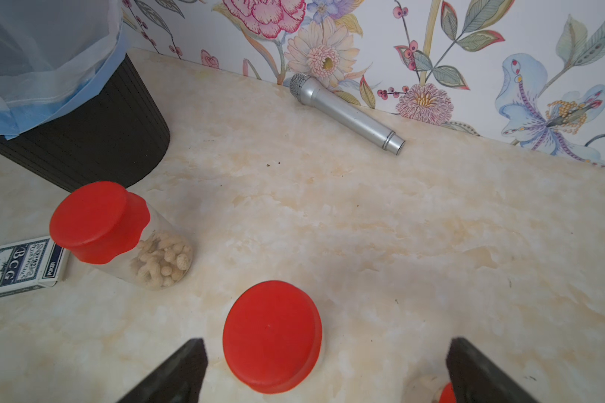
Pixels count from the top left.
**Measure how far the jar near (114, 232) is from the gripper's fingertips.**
About 22.9 centimeters.

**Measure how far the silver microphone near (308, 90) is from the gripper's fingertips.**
About 42.9 centimeters.

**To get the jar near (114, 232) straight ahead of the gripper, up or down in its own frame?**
Down.

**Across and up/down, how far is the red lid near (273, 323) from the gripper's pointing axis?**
3.8 centimeters to the left, then 5.4 centimeters down.

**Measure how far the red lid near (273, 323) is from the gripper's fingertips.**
About 9.0 centimeters.

